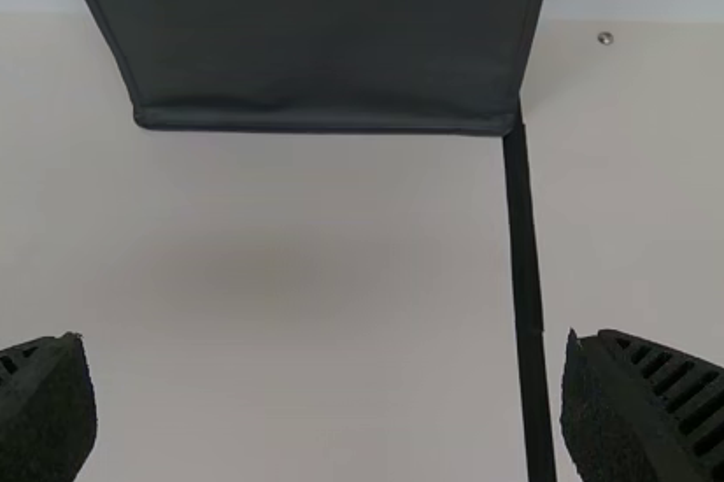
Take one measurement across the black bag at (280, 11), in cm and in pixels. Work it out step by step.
Actual span ~ 28.5 cm
Edges: (93, 11), (537, 11)
Apparent span = 537 - 93 = 444 px
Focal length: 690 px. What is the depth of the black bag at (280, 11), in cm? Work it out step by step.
Depth = focal length * actual span / apparent span = 690 * 28.5 / 444 = 44.3 cm
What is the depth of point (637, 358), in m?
0.10
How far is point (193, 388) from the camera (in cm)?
44.8
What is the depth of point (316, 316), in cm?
47.1
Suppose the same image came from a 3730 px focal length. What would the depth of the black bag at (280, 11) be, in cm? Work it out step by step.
Depth = focal length * actual span / apparent span = 3730 * 28.5 / 444 = 239.4 cm
